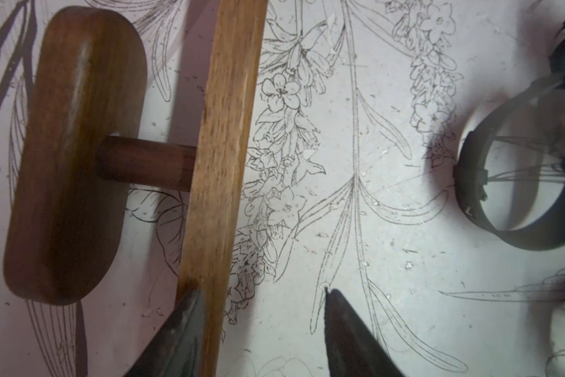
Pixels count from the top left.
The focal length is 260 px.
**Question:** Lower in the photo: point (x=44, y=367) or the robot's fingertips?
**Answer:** Point (x=44, y=367)

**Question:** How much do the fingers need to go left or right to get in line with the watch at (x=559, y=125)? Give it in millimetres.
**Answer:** Right: 147 mm

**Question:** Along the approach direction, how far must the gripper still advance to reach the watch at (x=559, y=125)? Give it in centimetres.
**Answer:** 6.0 cm

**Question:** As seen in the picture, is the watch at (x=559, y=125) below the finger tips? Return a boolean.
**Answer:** False

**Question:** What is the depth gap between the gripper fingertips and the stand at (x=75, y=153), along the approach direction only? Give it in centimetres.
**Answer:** 3.3 cm

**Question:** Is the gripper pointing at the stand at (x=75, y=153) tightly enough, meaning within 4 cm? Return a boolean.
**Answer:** False

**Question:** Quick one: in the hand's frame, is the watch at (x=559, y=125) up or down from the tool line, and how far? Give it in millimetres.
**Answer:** Up: 42 mm

